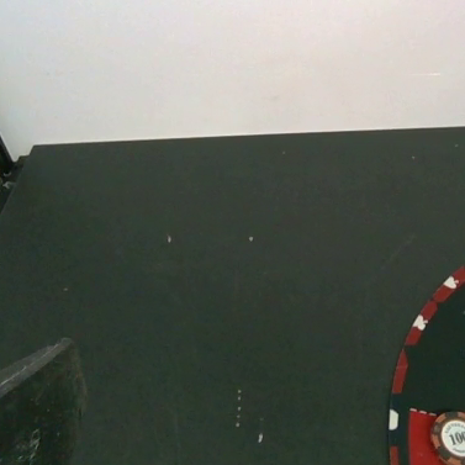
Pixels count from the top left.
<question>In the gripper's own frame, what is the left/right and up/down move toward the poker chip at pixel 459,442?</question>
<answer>Right: 0.11 meters, down: 0.24 meters</answer>
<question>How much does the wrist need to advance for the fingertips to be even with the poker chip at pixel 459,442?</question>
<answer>0.17 meters</answer>
